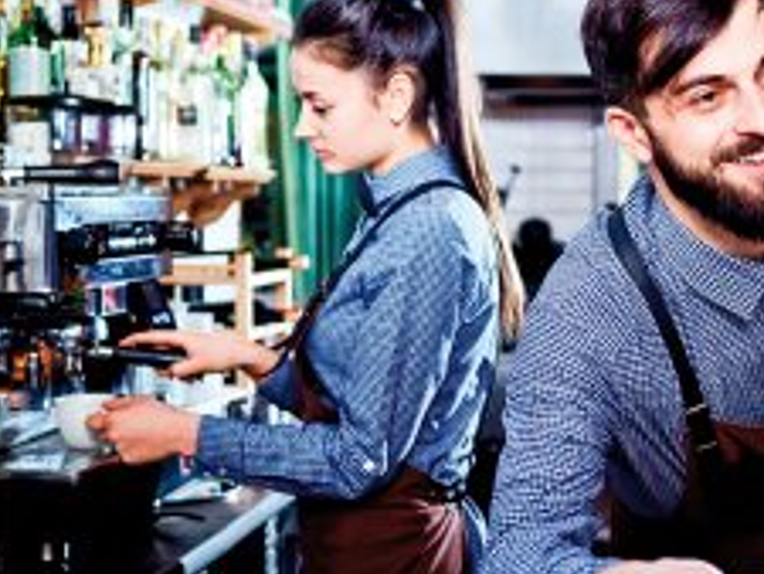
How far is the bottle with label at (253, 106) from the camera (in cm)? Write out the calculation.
Edges: (252, 58), (253, 171)
Physical size ≈ 32.1 cm
Size in pixels = √((253 − 252)² + (171 − 58)²) = 113 px
Focal length ≈ 1650 px
Distance from the camera = focal length × physical size / size in pixels = 1650 × 32.1 / 113 = 468.7 cm
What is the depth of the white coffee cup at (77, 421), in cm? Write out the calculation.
Edges: (54, 399), (110, 399)
Physical size ≈ 8.8 cm
Size in pixels = 110 − 54 = 56 px
Distance from the camera = focal length × physical size / size in pixels = 1650 × 8.8 / 56 = 259.3 cm
